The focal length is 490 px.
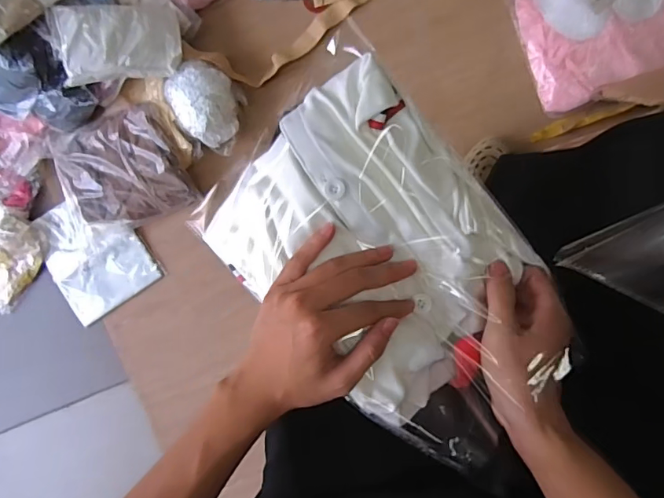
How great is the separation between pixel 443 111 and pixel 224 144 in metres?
0.45

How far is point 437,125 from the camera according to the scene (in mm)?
1017

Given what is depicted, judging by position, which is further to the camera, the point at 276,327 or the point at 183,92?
the point at 183,92

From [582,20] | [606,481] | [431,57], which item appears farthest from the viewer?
[431,57]

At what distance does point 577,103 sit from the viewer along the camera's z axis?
35.82 inches

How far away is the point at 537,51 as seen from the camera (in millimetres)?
924

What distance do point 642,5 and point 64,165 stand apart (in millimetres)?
1155

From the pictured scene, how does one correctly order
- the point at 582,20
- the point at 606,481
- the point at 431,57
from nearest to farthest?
the point at 606,481 < the point at 582,20 < the point at 431,57

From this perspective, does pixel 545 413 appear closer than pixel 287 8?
Yes

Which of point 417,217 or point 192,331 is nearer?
point 417,217

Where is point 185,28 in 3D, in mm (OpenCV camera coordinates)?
(-295, -442, 986)

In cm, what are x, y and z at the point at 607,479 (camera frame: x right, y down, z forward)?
(18.9, 15.8, 33.7)

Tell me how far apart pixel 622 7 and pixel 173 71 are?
2.743 feet

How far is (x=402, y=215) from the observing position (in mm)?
401

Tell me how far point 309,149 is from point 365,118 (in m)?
0.05

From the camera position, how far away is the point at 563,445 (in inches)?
13.51

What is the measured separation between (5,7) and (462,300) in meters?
0.94

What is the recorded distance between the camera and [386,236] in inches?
16.02

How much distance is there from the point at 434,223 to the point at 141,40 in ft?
2.61

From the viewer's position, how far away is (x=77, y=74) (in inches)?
36.11

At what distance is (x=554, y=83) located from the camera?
923 millimetres

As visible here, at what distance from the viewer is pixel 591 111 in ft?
2.97

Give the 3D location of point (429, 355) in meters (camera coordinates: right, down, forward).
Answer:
(0.076, 0.083, 0.381)
